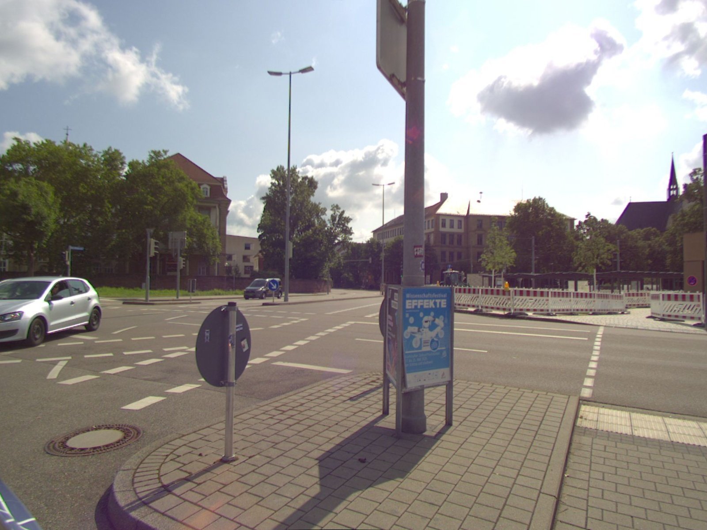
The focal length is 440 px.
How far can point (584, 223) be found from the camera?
1027 inches

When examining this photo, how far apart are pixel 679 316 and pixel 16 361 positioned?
2007cm

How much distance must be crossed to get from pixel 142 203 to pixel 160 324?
46475 millimetres

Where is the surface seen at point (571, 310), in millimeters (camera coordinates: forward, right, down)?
(20180, 9774, 2007)

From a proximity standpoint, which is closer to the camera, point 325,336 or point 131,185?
point 325,336

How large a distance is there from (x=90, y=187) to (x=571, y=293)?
196ft

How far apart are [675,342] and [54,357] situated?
13.0 meters

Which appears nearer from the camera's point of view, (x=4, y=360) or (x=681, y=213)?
(x=4, y=360)

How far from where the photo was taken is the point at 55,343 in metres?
9.59

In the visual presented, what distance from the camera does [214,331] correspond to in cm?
1189

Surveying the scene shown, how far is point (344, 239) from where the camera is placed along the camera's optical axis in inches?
2966

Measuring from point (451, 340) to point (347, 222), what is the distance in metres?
69.3

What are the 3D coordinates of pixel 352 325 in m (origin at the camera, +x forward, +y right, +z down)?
(13.34, -0.04, 1.78)

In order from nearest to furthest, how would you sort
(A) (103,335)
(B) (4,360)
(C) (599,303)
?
1. (B) (4,360)
2. (A) (103,335)
3. (C) (599,303)

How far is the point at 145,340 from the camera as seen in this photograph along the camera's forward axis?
9.95 m

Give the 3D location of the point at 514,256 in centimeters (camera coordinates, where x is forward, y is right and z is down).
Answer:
(3549, 1275, -65)

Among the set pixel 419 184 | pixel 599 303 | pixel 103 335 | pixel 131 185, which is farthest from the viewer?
pixel 131 185

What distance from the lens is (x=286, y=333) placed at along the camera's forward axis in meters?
11.4

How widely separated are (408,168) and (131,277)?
207 ft

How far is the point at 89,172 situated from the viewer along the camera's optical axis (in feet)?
177

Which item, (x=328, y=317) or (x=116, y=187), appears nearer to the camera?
(x=328, y=317)

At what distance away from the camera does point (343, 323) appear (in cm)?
1391

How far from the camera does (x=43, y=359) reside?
7.76m
